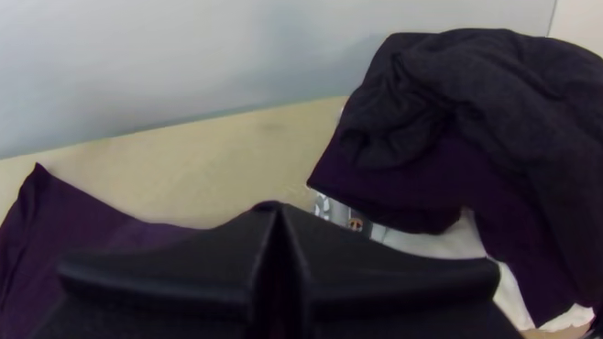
How far back from the lens is the spot at pixel (295,196)?

Its depth is about 351 mm.

the spot at pixel (231,119) or the spot at pixel (203,195) nearer to camera

the spot at pixel (203,195)

Estimate depth: the spot at pixel (280,62).

It's about 444 mm away.

Of the spot at pixel (498,1) and the spot at pixel (161,225), which has the smaller depth?

The spot at pixel (161,225) is closer.

